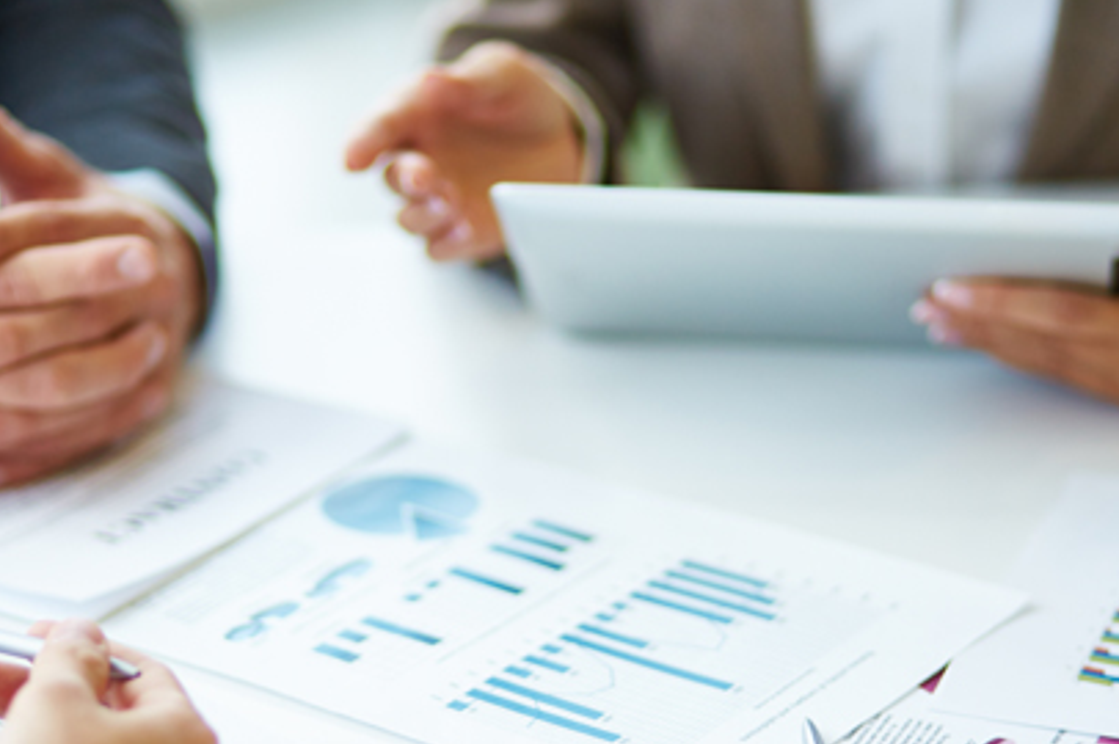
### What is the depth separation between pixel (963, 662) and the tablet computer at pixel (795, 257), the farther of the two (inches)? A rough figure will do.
6

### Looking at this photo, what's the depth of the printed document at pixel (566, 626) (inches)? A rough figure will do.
31

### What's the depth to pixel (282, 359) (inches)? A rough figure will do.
40

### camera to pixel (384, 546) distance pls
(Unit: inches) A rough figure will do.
33

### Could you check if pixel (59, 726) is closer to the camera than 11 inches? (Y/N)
N

